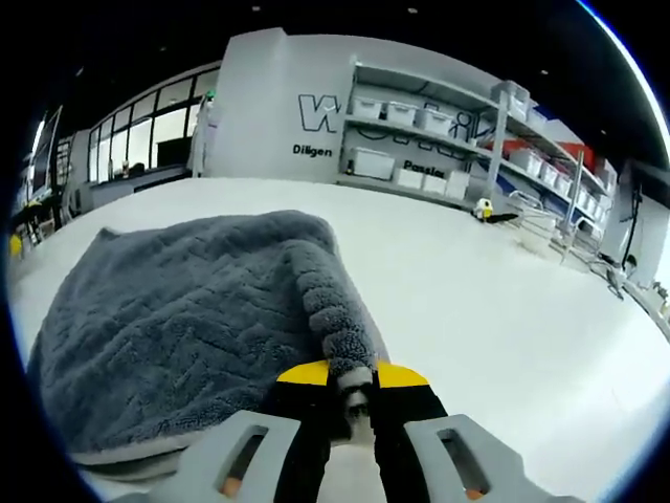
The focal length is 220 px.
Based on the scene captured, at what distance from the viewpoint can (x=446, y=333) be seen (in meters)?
0.170

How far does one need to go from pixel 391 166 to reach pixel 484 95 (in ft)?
5.788

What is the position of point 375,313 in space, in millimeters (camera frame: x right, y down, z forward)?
(23, 43, 184)

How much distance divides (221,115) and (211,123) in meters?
0.145

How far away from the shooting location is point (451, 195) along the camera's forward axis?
1992mm

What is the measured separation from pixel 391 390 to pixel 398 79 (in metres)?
2.404

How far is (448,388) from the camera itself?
0.119 m

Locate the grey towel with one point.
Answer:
(178, 314)

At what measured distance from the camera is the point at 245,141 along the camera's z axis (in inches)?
84.68

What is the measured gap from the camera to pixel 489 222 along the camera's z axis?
2.456 feet

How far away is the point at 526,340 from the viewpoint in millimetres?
162

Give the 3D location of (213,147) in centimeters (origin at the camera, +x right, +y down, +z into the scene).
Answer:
(-166.1, -142.2, 207.7)

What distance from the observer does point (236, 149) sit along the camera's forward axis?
2.165 meters

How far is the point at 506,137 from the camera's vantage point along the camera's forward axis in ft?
6.573

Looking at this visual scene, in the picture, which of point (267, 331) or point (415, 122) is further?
point (415, 122)

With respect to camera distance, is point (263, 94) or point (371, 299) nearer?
point (371, 299)

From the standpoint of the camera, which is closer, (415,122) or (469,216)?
(469,216)

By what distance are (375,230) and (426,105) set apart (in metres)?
2.513
